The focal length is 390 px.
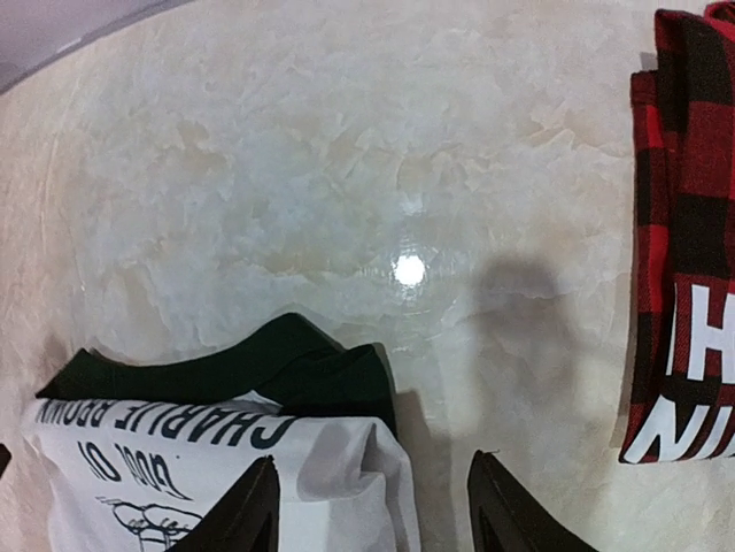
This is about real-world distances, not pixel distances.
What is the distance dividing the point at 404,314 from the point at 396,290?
1.1 cm

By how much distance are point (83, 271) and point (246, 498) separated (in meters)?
0.237

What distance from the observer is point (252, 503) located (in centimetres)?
7.0

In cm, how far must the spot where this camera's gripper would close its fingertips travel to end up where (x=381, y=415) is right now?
7.2

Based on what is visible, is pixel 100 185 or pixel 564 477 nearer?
pixel 564 477

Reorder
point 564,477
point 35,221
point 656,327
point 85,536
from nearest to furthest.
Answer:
point 656,327 → point 564,477 → point 85,536 → point 35,221

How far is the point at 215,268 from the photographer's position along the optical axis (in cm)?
19.7

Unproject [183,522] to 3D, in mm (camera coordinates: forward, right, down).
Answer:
(160, -97, 129)

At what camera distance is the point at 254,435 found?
0.430 ft

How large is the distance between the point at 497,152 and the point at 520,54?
0.187ft

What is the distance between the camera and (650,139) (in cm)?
13.9

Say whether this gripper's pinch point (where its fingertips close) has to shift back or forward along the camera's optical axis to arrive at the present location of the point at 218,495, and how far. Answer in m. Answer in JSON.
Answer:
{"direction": "forward", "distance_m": 0.038}

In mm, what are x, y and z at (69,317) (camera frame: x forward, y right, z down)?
(226, -218, 32)

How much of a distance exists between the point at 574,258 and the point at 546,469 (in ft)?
0.324

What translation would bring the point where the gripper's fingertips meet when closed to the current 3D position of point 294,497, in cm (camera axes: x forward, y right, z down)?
(2.2, -2.6, 2.2)

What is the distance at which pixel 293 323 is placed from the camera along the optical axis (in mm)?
182

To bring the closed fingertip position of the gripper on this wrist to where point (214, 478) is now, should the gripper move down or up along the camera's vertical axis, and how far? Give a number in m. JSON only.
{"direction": "down", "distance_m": 0.026}

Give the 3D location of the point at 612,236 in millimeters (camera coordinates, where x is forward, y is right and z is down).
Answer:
(153, 110, -17)

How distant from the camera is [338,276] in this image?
0.594 ft

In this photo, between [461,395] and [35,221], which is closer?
[461,395]

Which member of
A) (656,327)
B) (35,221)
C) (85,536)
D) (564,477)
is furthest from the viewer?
(35,221)

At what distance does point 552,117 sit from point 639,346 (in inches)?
4.34

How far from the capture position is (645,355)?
5.18 inches

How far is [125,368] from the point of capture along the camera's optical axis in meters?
0.208

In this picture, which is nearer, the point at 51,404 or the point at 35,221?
the point at 51,404

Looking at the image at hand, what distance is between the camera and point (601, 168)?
0.510 ft

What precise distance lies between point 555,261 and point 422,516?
0.137m
